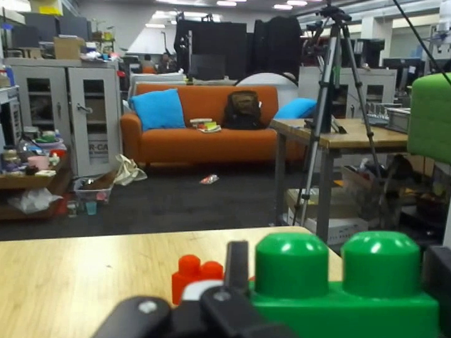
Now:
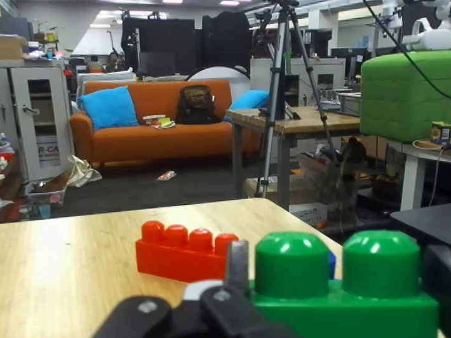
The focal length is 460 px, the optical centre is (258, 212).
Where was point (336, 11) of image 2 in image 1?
[391, 19]
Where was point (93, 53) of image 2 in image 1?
[147, 52]
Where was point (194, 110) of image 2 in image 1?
[240, 115]
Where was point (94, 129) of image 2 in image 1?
[143, 129]
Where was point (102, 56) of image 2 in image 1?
[155, 55]
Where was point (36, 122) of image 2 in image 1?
[88, 120]
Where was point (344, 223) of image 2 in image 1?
hidden
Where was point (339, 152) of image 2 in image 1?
[384, 167]
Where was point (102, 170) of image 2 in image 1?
[147, 170]
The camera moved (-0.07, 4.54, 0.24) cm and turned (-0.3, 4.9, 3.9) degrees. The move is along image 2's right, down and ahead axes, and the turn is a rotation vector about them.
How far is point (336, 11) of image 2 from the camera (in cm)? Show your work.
In image 1: (391, 19)
Lens distortion: small
Corrected for the turn = (391, 19) rotated by (0.3, -4.9, -3.9) degrees = (336, 13)
Shift in y = 13 - 11 = 2 px, too small to triangulate
Depth: about 571.4 cm
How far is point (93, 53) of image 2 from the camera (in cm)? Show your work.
In image 1: (147, 52)
Lens distortion: small
Corrected for the turn = (147, 52) rotated by (0.3, -4.9, -3.9) degrees = (93, 55)
Shift in y = 55 - 53 = 2 px, too small to triangulate
Depth: about 582.5 cm
